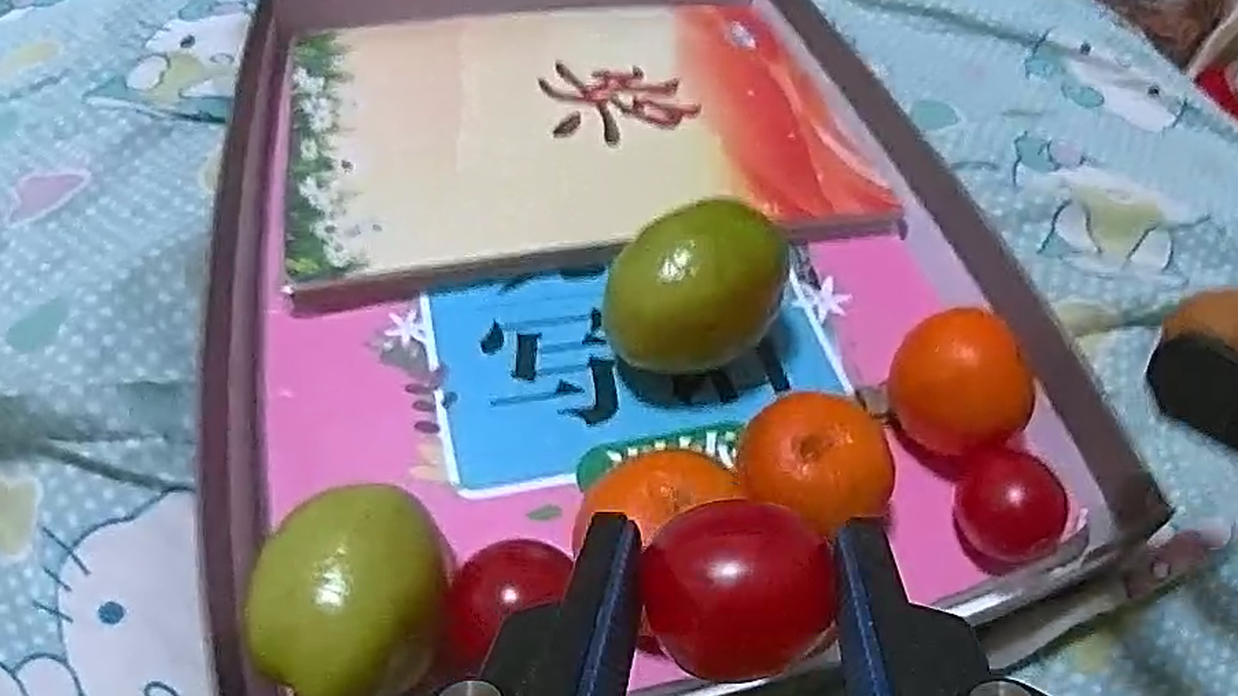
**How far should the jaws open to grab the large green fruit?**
4.6 centimeters

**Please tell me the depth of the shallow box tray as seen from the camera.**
20.3 centimeters

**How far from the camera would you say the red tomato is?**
11.3 centimeters

